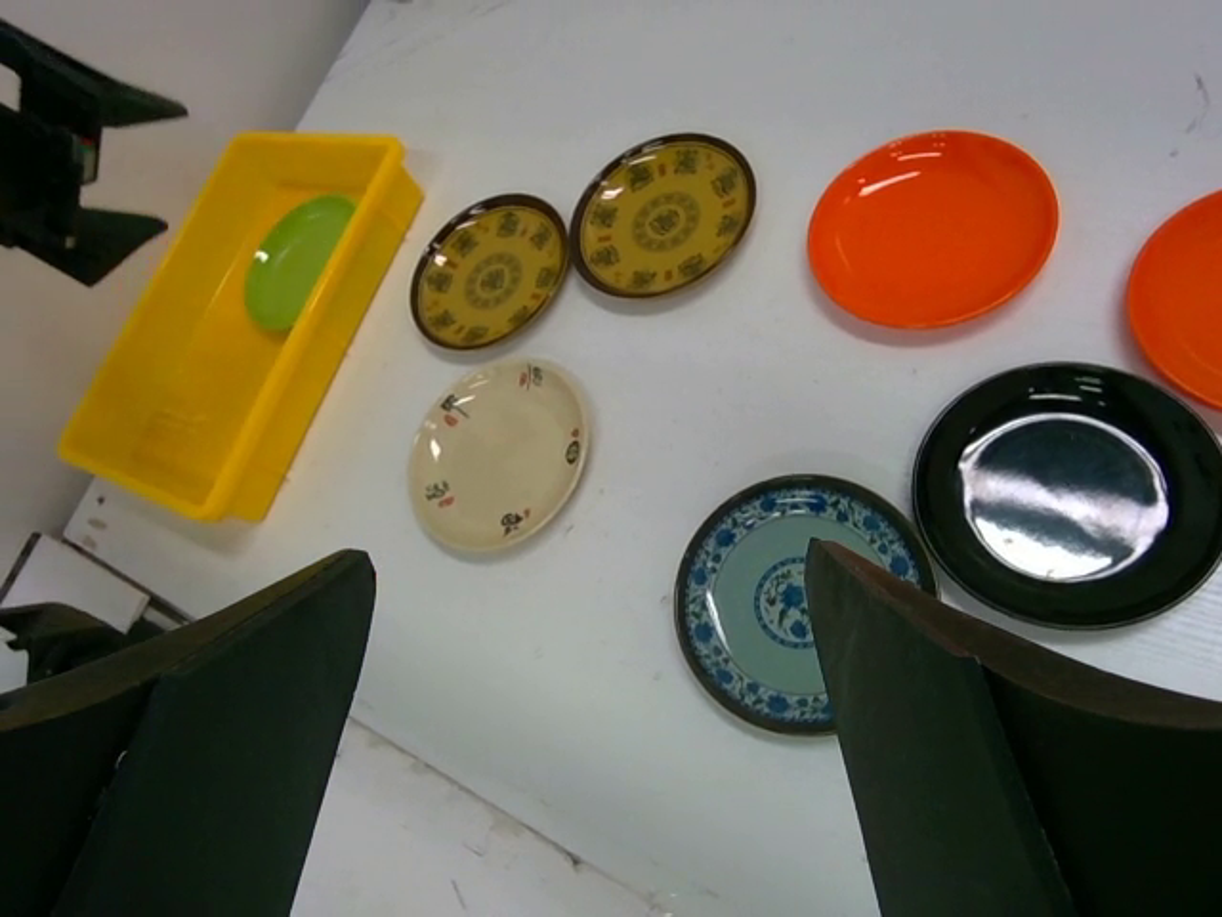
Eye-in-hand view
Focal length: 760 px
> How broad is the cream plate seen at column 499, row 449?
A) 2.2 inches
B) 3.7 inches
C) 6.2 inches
C
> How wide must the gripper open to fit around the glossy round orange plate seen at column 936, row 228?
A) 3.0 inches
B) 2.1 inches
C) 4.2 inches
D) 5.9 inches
D
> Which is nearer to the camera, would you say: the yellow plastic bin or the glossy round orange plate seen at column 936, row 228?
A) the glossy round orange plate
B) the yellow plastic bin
A
